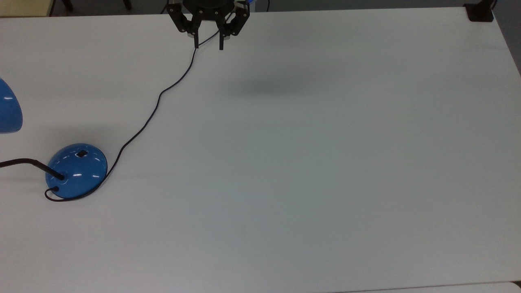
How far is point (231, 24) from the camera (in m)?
0.65
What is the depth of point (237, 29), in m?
0.64
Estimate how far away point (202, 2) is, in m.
0.55
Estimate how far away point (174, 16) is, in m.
0.60
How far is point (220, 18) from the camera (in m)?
0.60
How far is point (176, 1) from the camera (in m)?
0.59
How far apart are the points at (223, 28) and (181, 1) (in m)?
0.08
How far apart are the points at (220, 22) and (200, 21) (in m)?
0.03
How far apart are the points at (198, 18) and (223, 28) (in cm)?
5.1
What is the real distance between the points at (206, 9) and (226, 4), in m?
0.04
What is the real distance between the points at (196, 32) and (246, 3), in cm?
10.3
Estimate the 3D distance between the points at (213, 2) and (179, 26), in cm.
10.2
